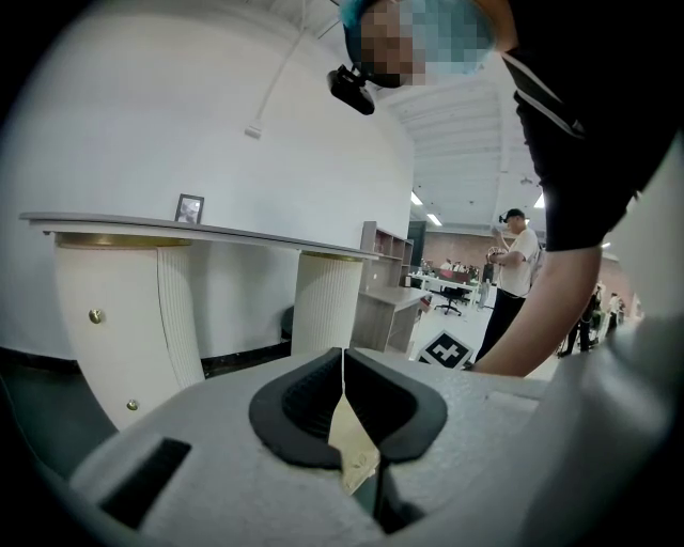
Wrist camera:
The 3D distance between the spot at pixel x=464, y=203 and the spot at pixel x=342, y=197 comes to 449cm.
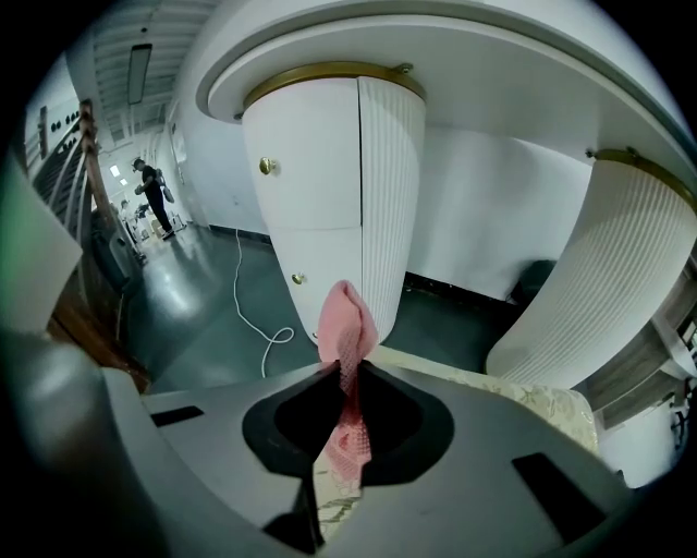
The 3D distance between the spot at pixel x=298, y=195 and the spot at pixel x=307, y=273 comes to 16cm.
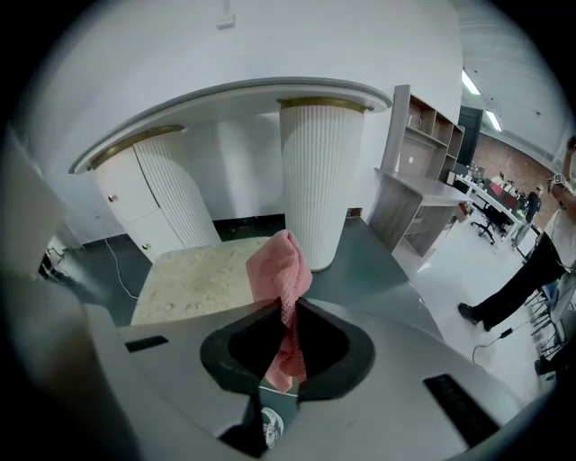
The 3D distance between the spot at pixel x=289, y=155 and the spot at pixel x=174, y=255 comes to 44cm.
